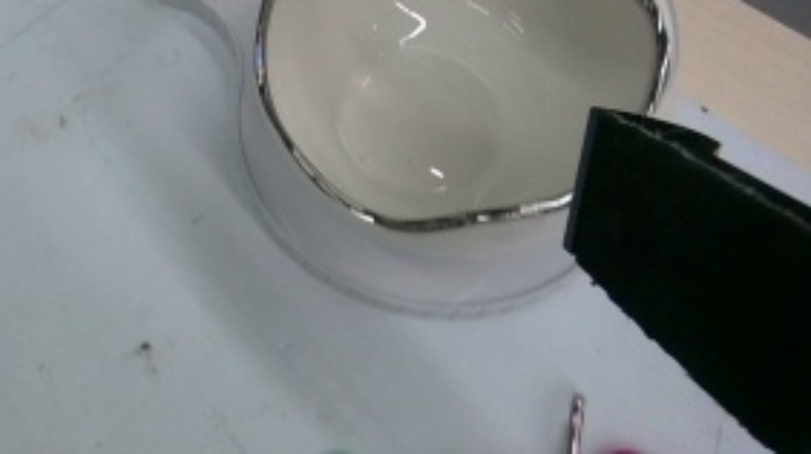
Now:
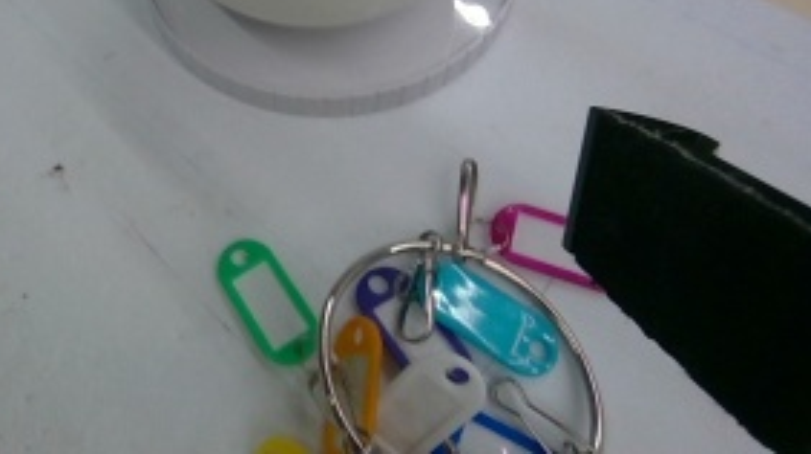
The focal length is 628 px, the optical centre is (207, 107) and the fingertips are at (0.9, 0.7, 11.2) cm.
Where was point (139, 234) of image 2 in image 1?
[230, 433]
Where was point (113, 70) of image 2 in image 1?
[202, 236]
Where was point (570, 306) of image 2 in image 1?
out of view
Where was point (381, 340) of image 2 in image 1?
out of view
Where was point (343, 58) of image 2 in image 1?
[449, 269]
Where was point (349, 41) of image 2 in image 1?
[461, 262]
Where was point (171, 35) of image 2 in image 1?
[263, 210]
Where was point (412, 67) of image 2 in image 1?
[520, 283]
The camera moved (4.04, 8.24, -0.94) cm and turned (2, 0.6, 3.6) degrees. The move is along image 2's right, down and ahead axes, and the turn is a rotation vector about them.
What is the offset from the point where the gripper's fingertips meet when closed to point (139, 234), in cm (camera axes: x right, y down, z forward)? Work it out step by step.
Same point in image 1: (230, 433)
Lens distortion: small
Without the rotation = (230, 433) rotated by (-2, -0.6, -3.6) degrees = (245, 459)
Parallax in y = 459 - 234 = 225 px
Pixels from centre = 459 - 107 = 352 px
Depth = (focal length × move down - pixels from centre × move ahead) / parallax = (628 × 8.24 - 352 × (-0.94)) / 225 = (5174.72 - (-330.88)) / 225 = 5505.6 / 225 = 24.5 cm
Right of the camera = (x - centre x) × depth / focal length = (139 - 207) × 24.5 / 628 = -2.7 cm
Down from the camera = (y - centre y) × depth / focal length = (234 - 107) × 24.5 / 628 = 5.0 cm
Offset = (right, down, depth) - fingertips = (-2.7, 5.0, 24.5) - (0.9, 0.7, 11.2) = (-3.6, 4.3, 13.3) cm
Between the fingers? no
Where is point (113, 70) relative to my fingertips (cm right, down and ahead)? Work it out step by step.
Same point in image 1: (202, 236)
Lens distortion: small
Without the rotation = (202, 236) rotated by (-2, -0.6, -3.6) degrees = (204, 259)
Parallax in y = 259 - 70 = 189 px
Pixels from centre = 259 - 107 = 152 px
Depth = (focal length × move down - pixels from centre × move ahead) / parallax = (628 × 8.24 - 152 × (-0.94)) / 189 = (5174.72 - (-142.88)) / 189 = 5317.6 / 189 = 28.1 cm
Right of the camera = (x - centre x) × depth / focal length = (113 - 207) × 28.1 / 628 = -4.2 cm
Down from the camera = (y - centre y) × depth / focal length = (70 - 107) × 28.1 / 628 = -1.7 cm
Offset = (right, down, depth) - fingertips = (-4.2, -1.7, 28.1) - (0.9, 0.7, 11.2) = (-5.1, -2.4, 16.9) cm
Between the fingers? no
